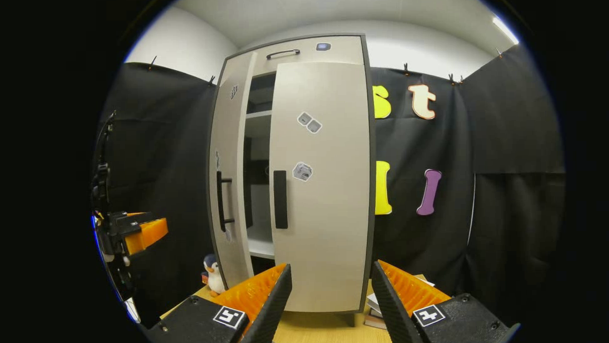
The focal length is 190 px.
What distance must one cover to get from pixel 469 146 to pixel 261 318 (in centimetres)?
127.7

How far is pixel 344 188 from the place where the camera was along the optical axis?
443mm

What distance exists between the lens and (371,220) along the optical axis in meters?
0.441

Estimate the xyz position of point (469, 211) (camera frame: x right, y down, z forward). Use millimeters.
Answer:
(992, 221, 776)

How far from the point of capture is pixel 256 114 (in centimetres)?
55.1

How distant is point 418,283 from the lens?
8.3cm

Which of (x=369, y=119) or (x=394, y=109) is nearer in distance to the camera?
(x=369, y=119)

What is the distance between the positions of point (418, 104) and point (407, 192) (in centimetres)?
59.7

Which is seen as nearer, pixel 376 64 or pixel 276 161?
pixel 276 161

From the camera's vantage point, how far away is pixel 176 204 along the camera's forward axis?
0.908 m

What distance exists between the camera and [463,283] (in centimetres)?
66.3

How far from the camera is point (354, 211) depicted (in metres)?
0.441

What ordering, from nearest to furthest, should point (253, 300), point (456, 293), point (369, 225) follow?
point (253, 300) → point (369, 225) → point (456, 293)

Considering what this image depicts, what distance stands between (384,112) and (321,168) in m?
0.723

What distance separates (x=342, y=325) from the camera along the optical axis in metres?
0.434

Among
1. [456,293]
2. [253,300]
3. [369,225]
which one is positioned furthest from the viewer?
[456,293]

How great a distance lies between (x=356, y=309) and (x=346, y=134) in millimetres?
586

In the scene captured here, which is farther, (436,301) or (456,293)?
(456,293)

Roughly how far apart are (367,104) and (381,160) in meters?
0.550

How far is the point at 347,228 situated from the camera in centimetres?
43.9

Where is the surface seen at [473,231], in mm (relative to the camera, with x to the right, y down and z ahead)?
(1028, 365, 728)

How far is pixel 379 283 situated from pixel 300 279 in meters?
0.422

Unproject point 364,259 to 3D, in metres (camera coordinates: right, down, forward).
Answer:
(0.157, 0.260, 0.432)
